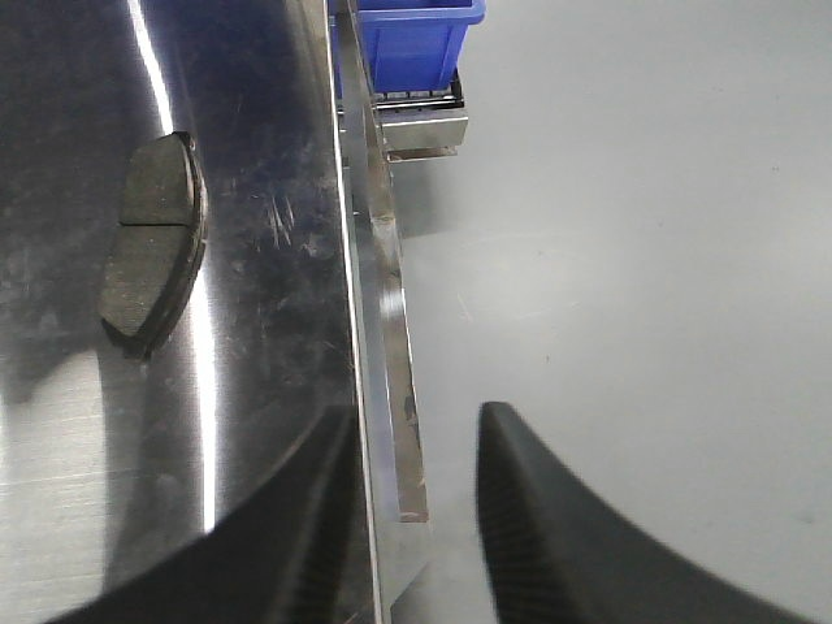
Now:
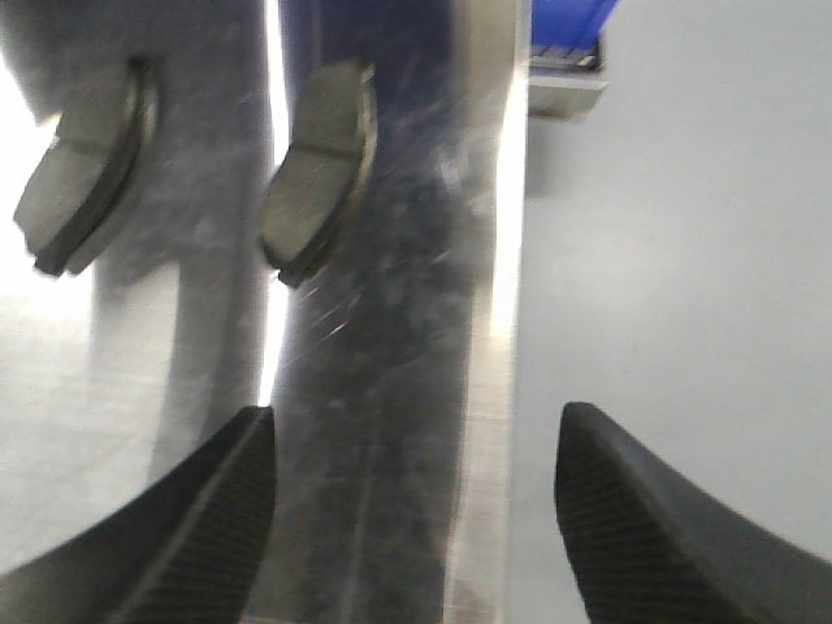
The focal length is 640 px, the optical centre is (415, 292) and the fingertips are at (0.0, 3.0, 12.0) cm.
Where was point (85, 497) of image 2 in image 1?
out of view
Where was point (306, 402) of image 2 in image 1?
[168, 470]
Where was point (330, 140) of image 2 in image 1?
[158, 213]
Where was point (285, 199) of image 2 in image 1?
[120, 278]
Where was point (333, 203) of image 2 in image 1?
[169, 272]
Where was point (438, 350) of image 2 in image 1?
[290, 390]
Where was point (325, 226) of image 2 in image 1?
[164, 296]
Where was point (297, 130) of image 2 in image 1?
[125, 209]
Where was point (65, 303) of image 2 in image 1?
out of view
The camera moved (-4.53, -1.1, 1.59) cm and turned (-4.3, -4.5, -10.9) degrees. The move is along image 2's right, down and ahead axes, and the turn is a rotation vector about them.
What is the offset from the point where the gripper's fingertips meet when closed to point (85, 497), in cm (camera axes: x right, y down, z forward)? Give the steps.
Same point in image 1: out of view, so can't triangulate
Depth ≈ 25.9 cm
Right of the camera ≈ -13.2 cm
Down from the camera ≈ 8.2 cm
From the fingertips = (right, down, depth) - fingertips = (-13.2, 8.2, 25.9) - (0.0, 3.0, 12.0) = (-13.2, 5.2, 13.9) cm
Would the fingertips close on that exact spot? no
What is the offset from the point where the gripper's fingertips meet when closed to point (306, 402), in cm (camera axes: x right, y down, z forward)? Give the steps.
Same point in image 1: (168, 470)
Lens distortion: small
Without the rotation = (168, 470) rotated by (4.3, 4.5, 10.9) degrees = (204, 373)
Disparity in x = 204 - 306 = -102 px
Pixels from centre = 204 - 415 = -211 px
Depth = (focal length * move right - pixels from centre * move ahead) / disparity = (640 * (-4.53) - (-211) * 1.59) / (-102) = (-2899.2 - (-335.49)) / (-102) = -2563.71 / (-102) = 25.1 cm
Right of the camera = (x - centre x) * depth / focal length = (306 - 415) * 25.1 / 640 = -4.3 cm
Down from the camera = (y - centre y) * depth / focal length = (402 - 292) * 25.1 / 640 = 4.3 cm
From the fingertips = (right, down, depth) - fingertips = (-4.3, 4.3, 25.1) - (0.0, 3.0, 12.0) = (-4.3, 1.3, 13.1) cm
Would the fingertips close on that exact spot? no
